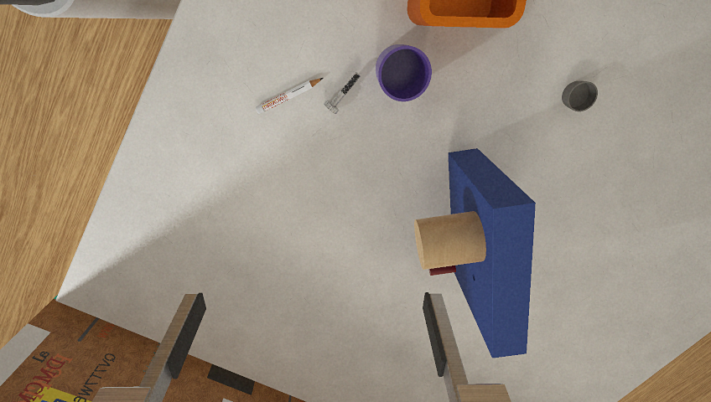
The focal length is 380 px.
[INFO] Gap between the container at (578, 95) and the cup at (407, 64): 6.9 inches
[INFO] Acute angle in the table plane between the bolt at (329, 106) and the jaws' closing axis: 50 deg
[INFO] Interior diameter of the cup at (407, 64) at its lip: 1.9 inches
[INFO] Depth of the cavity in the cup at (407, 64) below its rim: 1.9 inches
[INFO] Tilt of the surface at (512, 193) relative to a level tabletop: 90 deg
